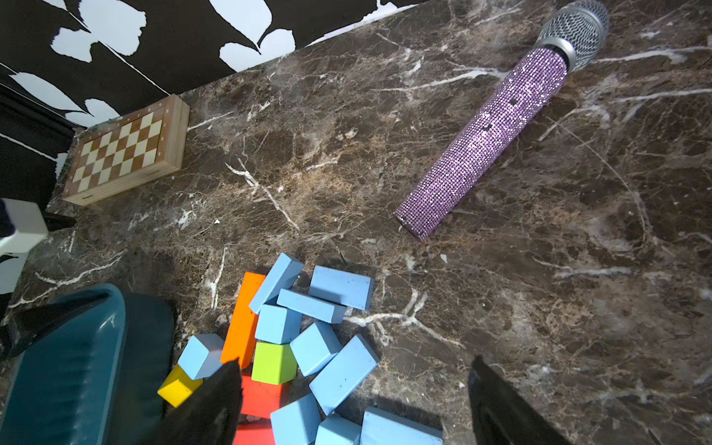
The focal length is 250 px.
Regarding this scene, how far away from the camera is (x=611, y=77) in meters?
0.230

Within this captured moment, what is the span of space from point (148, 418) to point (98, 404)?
11.5 centimetres

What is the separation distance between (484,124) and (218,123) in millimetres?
384

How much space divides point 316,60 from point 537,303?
38.8cm

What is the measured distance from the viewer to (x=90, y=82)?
0.478 m

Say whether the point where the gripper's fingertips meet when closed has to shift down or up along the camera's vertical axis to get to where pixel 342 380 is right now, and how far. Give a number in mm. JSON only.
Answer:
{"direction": "down", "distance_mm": 72}

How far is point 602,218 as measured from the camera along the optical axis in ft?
0.659

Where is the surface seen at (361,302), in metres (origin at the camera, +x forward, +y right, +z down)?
(0.230, 0.008, 0.064)

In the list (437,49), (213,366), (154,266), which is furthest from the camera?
(154,266)

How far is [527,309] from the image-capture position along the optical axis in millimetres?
199

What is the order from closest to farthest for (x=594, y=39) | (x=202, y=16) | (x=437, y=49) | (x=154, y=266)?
(x=594, y=39) → (x=437, y=49) → (x=154, y=266) → (x=202, y=16)

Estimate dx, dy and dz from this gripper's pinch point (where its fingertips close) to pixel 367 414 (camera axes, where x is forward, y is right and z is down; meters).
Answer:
(0.107, 0.012, 0.090)

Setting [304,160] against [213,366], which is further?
[304,160]

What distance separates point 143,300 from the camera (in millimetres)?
280

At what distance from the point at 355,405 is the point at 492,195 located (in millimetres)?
217

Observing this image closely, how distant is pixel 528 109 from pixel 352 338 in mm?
245

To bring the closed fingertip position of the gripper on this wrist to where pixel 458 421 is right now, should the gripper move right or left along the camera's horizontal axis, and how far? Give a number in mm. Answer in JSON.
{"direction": "right", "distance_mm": 82}

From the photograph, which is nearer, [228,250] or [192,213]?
[228,250]

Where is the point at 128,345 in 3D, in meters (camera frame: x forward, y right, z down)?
(0.247, -0.222, 0.108)

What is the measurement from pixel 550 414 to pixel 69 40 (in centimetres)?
76.8

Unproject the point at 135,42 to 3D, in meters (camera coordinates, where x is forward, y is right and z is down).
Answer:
(0.410, -0.358, -0.286)

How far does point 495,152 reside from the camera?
8.48 inches

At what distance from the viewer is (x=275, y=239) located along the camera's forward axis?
299mm

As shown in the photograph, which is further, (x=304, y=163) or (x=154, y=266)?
(x=154, y=266)

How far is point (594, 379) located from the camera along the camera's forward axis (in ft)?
0.575

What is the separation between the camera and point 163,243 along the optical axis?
360 millimetres

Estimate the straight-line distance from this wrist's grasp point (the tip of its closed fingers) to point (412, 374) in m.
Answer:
0.144
